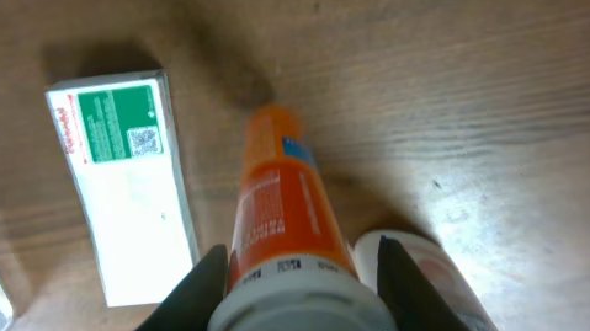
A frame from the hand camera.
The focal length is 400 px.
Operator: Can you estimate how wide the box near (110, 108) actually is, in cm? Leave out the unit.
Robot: 5.0
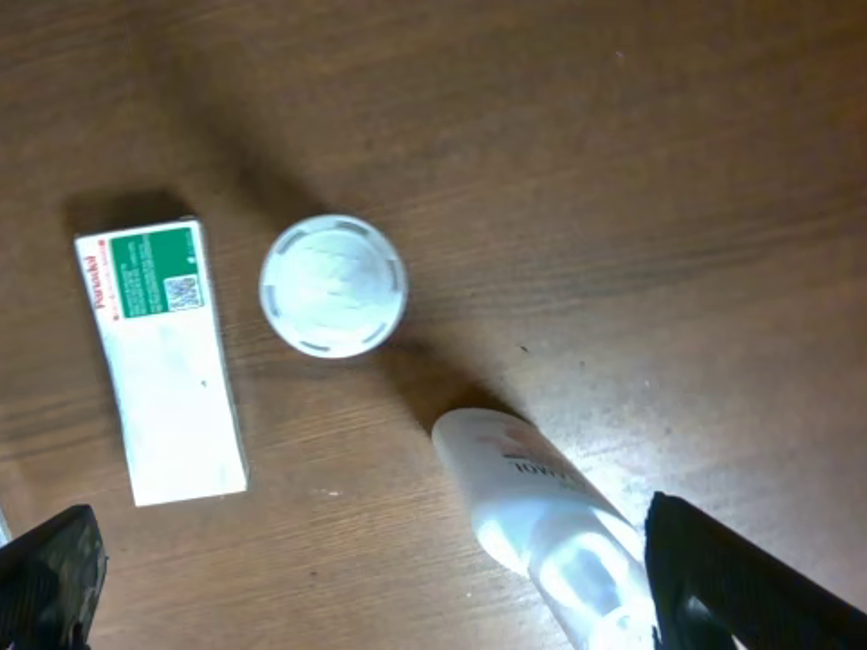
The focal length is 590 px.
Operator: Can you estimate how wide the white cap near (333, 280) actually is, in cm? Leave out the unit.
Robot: 3.4
